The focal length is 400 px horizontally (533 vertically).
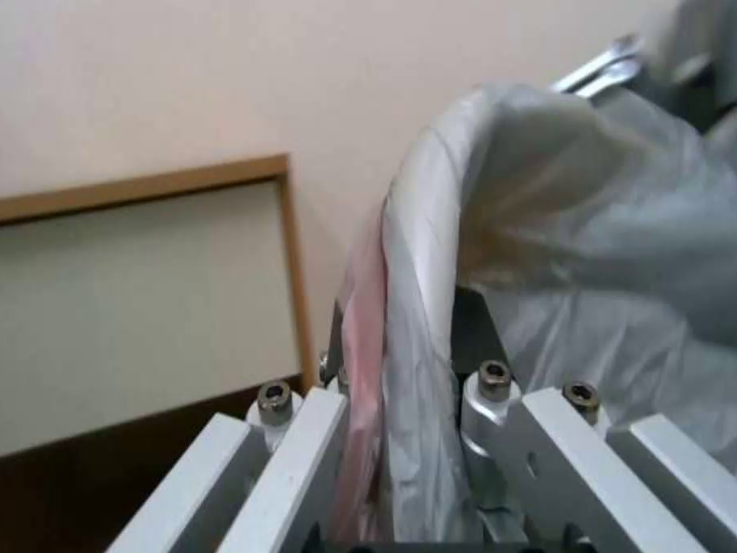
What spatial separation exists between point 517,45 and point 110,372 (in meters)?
0.75

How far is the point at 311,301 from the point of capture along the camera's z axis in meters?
0.71

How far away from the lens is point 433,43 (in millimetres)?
699

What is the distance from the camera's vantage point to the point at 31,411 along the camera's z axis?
0.33 metres

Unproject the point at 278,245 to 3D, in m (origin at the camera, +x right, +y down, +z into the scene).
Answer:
(-0.084, -0.021, 0.367)

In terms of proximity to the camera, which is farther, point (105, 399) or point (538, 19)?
point (538, 19)

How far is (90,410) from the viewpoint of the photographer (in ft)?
1.13

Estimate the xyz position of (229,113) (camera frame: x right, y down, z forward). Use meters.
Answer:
(-0.223, -0.197, 0.632)

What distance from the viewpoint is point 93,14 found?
563mm

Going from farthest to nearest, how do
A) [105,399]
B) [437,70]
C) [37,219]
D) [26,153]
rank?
[437,70] > [26,153] > [105,399] > [37,219]

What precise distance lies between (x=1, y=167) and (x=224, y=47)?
1.131ft

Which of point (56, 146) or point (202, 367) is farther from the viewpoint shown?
point (56, 146)

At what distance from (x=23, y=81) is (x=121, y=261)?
0.41 metres

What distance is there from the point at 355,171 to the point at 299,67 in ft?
0.52

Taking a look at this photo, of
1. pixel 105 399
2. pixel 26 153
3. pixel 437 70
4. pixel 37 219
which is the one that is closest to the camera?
pixel 37 219

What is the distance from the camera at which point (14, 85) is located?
1.810 ft

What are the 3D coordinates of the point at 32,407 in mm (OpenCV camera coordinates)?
(-286, 83, 331)

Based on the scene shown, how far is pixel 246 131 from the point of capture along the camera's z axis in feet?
2.11

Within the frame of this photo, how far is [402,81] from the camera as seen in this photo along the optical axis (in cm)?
69.6

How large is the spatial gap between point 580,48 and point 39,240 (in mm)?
883

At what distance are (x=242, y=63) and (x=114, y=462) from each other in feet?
1.74

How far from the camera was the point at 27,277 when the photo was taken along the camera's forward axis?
1.021 feet

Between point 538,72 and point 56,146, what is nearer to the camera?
point 56,146
